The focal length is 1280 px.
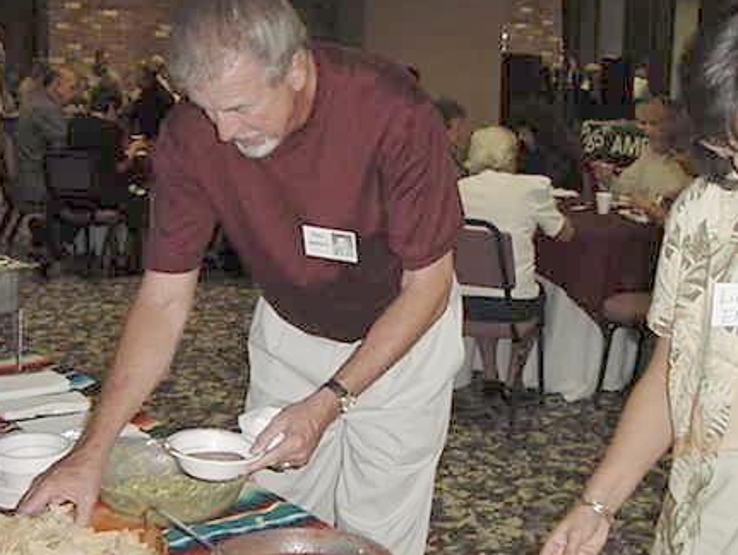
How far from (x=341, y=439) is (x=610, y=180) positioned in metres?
4.08

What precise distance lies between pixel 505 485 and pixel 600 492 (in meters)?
2.31

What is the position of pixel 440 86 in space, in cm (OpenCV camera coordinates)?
(63, -166, 1108)

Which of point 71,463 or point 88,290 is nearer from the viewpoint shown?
point 71,463

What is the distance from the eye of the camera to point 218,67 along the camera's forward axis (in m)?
1.46

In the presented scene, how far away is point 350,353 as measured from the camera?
1.88 metres

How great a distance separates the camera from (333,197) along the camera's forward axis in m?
1.73

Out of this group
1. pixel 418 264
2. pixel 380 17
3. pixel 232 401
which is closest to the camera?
pixel 418 264

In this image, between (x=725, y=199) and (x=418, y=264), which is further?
(x=418, y=264)

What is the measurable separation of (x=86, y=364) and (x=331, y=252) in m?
3.15

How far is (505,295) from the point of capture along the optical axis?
416 cm

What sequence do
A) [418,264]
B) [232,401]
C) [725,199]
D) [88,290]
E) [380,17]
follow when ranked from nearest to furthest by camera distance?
[725,199], [418,264], [232,401], [88,290], [380,17]

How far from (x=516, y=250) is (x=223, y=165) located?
252cm

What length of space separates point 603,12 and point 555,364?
11.8m

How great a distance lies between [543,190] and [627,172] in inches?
52.2

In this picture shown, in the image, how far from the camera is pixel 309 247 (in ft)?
5.82

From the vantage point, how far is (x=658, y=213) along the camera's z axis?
15.9 feet

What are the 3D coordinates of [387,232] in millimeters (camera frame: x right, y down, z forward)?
(26, -63, 1768)

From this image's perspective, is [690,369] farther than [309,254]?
No

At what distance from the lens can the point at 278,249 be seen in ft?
5.89

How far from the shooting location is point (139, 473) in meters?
1.53

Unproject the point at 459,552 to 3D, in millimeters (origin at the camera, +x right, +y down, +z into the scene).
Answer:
(220, 665, 3097)

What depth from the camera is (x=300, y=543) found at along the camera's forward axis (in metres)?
1.33
